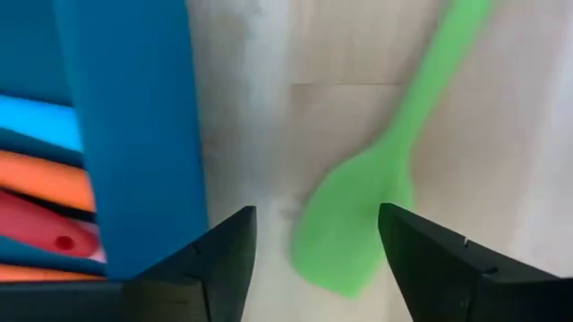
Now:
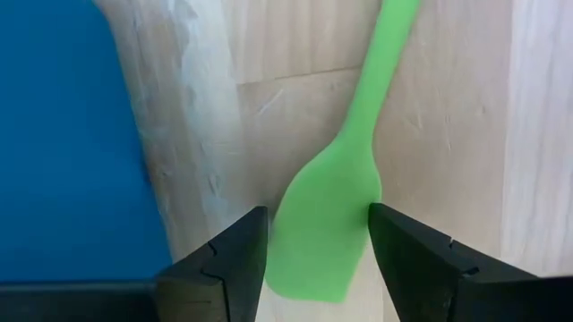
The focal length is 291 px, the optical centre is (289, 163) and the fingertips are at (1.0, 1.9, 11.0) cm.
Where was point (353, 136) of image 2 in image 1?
[391, 144]
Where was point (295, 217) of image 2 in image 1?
[325, 208]
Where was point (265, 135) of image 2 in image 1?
[309, 134]
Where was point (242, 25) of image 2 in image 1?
[305, 28]
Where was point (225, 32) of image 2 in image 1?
[287, 33]
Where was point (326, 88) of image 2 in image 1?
[371, 99]
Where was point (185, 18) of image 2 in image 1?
[253, 14]
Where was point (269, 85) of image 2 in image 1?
[320, 89]
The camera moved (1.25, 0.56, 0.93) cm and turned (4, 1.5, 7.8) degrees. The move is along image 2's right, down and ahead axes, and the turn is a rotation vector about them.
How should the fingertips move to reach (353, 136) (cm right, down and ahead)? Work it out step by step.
In image 1: (391, 144)
Lens distortion: small
Without the rotation = (391, 144) rotated by (-4, -1.5, -7.8) degrees = (380, 151)
Shift in x = 380 - 353 = 27 px
Pixels from centre = 380 - 289 = 91 px
Depth = (focal length * move right - pixels from centre * move ahead) / shift = (291 * 1.25 - 91 * 0.93) / 27 = (363.75 - 84.63) / 27 = 279.12 / 27 = 10.3 cm
Right of the camera = (x - centre x) * depth / focal length = (353 - 289) * 10.3 / 291 = 2.3 cm
Down from the camera = (y - centre y) * depth / focal length = (136 - 163) * 10.3 / 291 = -1.0 cm
From the fingertips = (right, down, depth) - fingertips = (2.3, -1.0, 10.3) - (1.0, 1.9, 11.0) = (1.3, -2.9, -0.7) cm
Between the fingers? no
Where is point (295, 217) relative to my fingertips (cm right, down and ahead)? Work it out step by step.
In image 1: (325, 208)
Lens distortion: small
Without the rotation = (325, 208) rotated by (-4, -1.5, -7.8) degrees = (325, 224)
Shift in x = 325 - 295 = 30 px
Pixels from centre = 325 - 289 = 36 px
Depth = (focal length * move right - pixels from centre * move ahead) / shift = (291 * 1.25 - 36 * 0.93) / 30 = (363.75 - 33.48) / 30 = 330.27 / 30 = 11.0 cm
Right of the camera = (x - centre x) * depth / focal length = (295 - 289) * 11.0 / 291 = 0.2 cm
Down from the camera = (y - centre y) * depth / focal length = (217 - 163) * 11.0 / 291 = 2.0 cm
From the fingertips = (right, down, depth) - fingertips = (0.2, 2.0, 11.0) - (1.0, 1.9, 11.0) = (-0.8, 0.1, 0.0) cm
Between the fingers? yes
